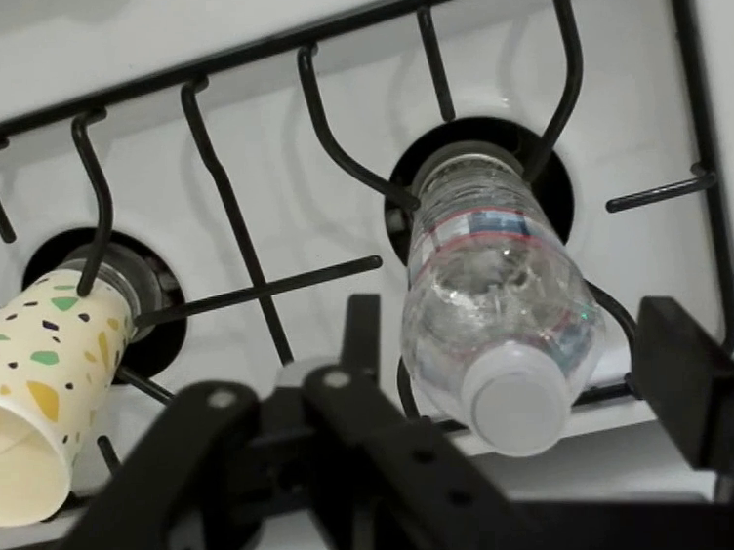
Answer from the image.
Estimate the distance between the camera and the patterned paper cup. Report lengths in millimeters.
315mm
Measure how far the spot at (136, 311) and the spot at (275, 486) are from each other. Report lengths in millimeters.
312mm
Checking: how far is the spot at (623, 191) from my camera right now? Report lengths in millimeters.
363mm
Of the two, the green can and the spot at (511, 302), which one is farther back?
I can't answer that: there isn't a green can in the photo.
